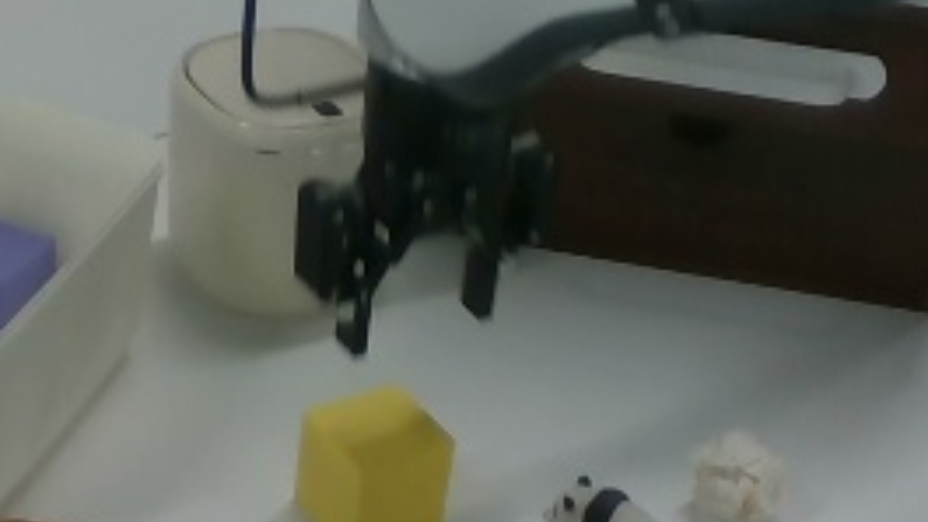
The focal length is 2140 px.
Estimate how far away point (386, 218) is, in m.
1.04
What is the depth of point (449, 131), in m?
1.00
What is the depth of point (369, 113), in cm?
101.9
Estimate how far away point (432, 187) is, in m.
1.04
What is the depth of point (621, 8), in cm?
77.7
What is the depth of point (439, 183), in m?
1.04
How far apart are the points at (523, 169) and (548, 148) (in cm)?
1.8
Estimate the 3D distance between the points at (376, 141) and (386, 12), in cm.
18.5
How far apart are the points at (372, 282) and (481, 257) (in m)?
0.08
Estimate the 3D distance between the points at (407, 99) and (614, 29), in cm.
21.8
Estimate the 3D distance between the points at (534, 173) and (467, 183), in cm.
4.4
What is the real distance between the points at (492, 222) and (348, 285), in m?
0.08
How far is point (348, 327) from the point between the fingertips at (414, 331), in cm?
5.1
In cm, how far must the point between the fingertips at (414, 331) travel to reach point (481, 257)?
5.2
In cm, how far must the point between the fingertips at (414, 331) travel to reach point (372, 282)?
6.4
